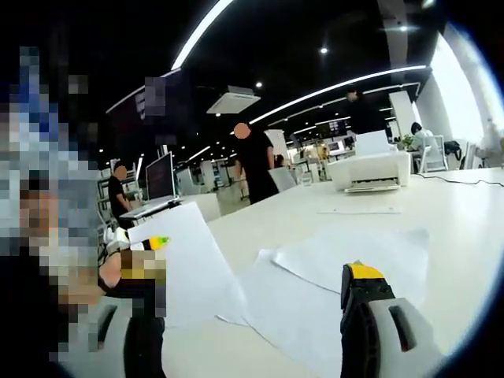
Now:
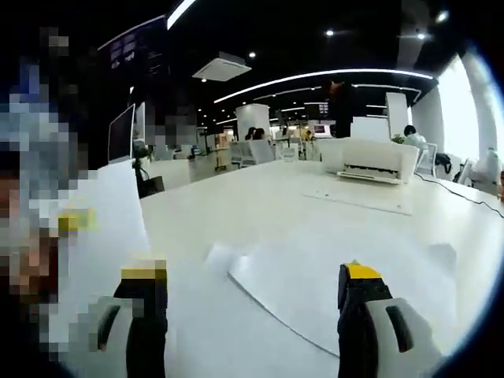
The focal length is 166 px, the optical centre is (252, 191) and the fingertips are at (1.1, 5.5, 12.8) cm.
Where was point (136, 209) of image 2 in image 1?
[205, 230]
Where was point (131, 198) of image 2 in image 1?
[200, 224]
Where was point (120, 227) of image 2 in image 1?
[194, 243]
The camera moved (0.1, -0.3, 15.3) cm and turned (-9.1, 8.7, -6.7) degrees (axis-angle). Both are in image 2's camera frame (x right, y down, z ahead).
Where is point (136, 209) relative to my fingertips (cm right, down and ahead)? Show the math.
Same point in image 1: (205, 230)
Lens distortion: too large to triangulate
Estimated depth ≈ 19.4 cm
Right of the camera ≈ -16.6 cm
Down from the camera ≈ 2.6 cm
Offset = (right, down, depth) − fingertips = (-16.6, 2.6, 19.4) − (1.1, 5.5, 12.8) = (-17.7, -2.9, 6.6) cm
Would closing now pinch that exact spot? no
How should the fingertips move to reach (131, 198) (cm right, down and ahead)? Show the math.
Same point in image 1: (200, 224)
Lens distortion: too large to triangulate
Estimated depth ≈ 19.8 cm
Right of the camera ≈ -17.8 cm
Down from the camera ≈ 1.1 cm
Offset = (right, down, depth) − fingertips = (-17.8, 1.1, 19.8) − (1.1, 5.5, 12.8) = (-18.9, -4.4, 7.0) cm
Would closing now pinch that exact spot? no
